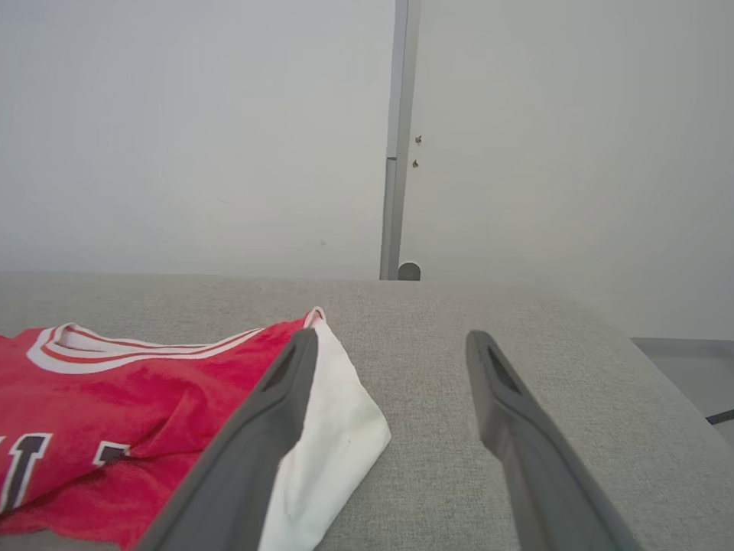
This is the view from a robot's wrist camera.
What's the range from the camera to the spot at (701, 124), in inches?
about 22.8 in
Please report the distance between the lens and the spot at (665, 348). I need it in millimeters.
about 888 mm
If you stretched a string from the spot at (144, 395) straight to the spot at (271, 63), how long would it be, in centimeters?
about 43.8 cm
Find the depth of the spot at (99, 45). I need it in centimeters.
about 47.4 cm
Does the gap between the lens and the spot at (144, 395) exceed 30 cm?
no
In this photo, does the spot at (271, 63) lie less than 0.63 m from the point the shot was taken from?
yes
